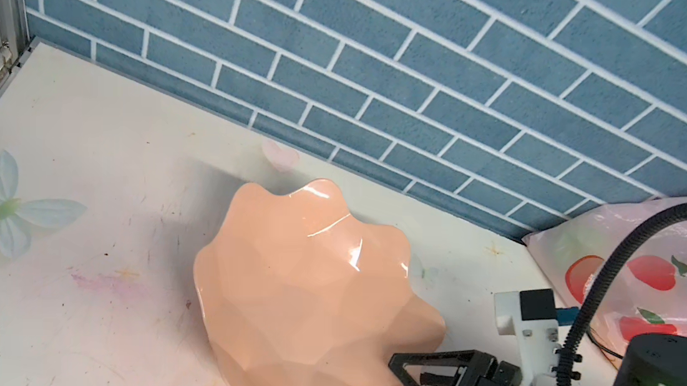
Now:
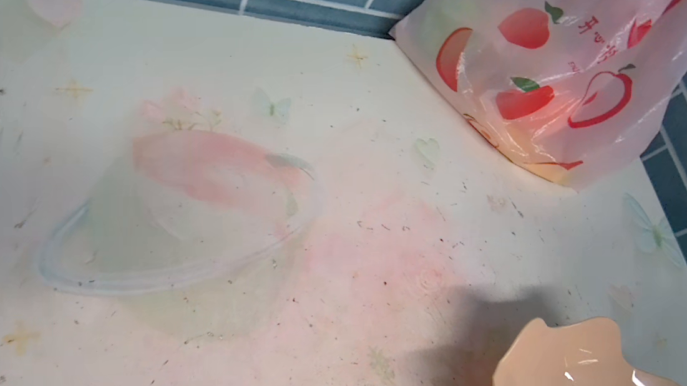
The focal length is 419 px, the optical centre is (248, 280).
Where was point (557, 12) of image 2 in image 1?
[684, 267]
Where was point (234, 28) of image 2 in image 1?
[398, 203]
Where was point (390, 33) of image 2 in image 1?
[523, 240]
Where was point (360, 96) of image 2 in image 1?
[492, 282]
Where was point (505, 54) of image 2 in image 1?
[633, 287]
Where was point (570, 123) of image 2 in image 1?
out of view
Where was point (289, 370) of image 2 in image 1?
out of view
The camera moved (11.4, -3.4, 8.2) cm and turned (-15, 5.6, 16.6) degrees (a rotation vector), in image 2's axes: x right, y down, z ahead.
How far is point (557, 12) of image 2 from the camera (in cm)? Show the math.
In image 1: (684, 267)
Lens distortion: small, but non-square pixels can throw off triangulation
Estimated depth ≈ 43.3 cm
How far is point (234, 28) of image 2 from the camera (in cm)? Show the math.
In image 1: (398, 203)
Lens distortion: small, but non-square pixels can throw off triangulation
Estimated depth ≈ 47.1 cm
